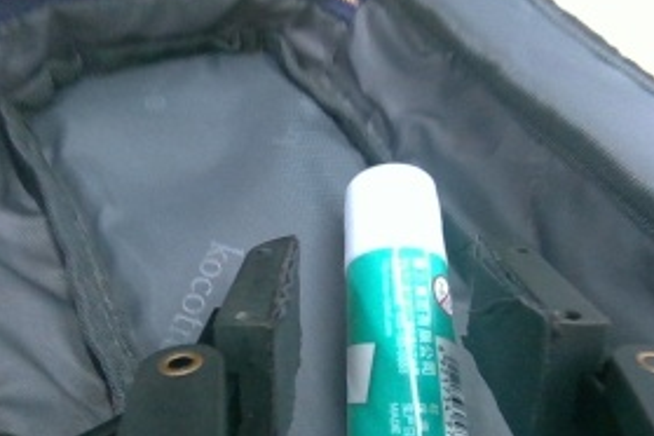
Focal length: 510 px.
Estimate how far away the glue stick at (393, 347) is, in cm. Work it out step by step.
Actual size: about 1.9 cm
Opposite edges: (348, 349), (453, 346)
Size in pixels = sqrt((453 - 348)^2 + (349 - 346)^2) = 105 px
Distance from the camera = focal length * actual size / size in pixels = 510 * 1.9 / 105 = 9.2 cm
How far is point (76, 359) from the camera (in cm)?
11.2
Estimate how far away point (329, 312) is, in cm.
12.9
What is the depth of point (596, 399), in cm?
7.1
